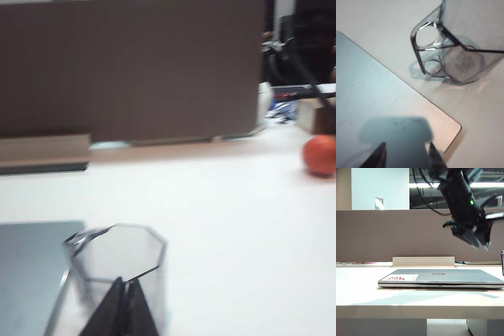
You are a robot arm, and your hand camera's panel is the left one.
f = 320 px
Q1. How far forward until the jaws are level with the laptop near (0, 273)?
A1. 18.6 centimetres.

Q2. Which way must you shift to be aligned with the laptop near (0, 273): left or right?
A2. Left.

